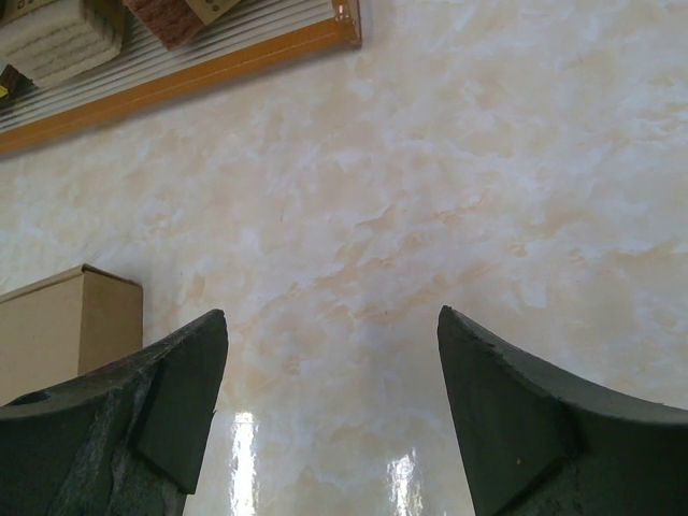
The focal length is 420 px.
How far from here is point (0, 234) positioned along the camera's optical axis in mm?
396

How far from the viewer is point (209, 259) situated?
30.5cm

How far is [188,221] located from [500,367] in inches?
11.06

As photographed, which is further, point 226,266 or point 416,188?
point 226,266

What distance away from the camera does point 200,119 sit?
0.35 metres

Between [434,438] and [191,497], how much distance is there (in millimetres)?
153

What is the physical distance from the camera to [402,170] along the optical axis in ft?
0.91

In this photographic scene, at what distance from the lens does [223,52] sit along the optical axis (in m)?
0.37

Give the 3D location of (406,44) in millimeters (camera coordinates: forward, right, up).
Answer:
(307, 46, 159)

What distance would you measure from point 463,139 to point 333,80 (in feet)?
0.38

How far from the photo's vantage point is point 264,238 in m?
0.29

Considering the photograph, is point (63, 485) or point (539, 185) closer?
point (63, 485)

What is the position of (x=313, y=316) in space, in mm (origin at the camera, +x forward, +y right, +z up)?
(265, -19, -34)

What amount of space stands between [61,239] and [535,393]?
40.6 centimetres

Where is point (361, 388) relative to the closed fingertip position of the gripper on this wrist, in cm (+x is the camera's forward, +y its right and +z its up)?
(9.2, 1.4, -5.3)

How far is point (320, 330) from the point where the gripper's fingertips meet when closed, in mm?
114

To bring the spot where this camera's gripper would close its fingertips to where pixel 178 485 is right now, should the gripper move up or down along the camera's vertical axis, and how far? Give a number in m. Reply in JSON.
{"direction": "down", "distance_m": 0.035}

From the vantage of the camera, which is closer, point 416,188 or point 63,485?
point 63,485

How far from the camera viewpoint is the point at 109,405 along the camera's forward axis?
72mm

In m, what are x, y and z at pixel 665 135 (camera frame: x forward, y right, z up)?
(0.229, 0.177, 0.069)

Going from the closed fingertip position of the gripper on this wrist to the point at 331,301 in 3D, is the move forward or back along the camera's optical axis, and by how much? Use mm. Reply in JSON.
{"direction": "forward", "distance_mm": 115}

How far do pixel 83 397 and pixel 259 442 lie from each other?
0.647 ft

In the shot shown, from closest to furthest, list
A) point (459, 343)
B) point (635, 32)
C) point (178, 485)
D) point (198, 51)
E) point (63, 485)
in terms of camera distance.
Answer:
1. point (63, 485)
2. point (178, 485)
3. point (459, 343)
4. point (635, 32)
5. point (198, 51)

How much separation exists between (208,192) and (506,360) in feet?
0.92

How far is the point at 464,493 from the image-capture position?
0.21 meters

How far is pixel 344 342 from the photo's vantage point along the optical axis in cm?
25.3

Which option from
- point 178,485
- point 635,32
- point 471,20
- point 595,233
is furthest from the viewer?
point 471,20
